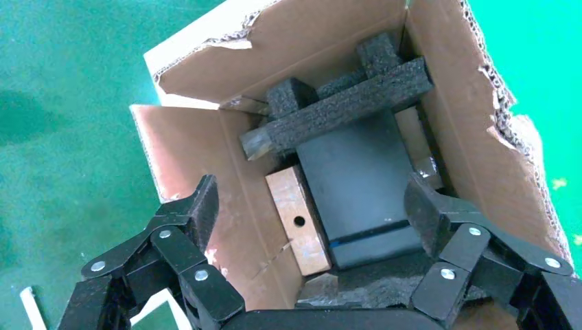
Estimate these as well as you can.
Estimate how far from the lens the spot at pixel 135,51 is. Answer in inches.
21.5 inches or so.
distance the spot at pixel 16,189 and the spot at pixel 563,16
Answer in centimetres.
Somewhere around 106.8 centimetres.
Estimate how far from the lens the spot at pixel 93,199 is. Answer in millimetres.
Somewhere near 643 millimetres.
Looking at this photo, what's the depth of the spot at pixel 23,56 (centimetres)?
The spot at pixel 23,56 sits about 62.2 centimetres away.
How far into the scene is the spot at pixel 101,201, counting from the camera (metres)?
Depth: 0.639 metres.
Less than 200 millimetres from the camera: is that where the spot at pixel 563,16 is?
no
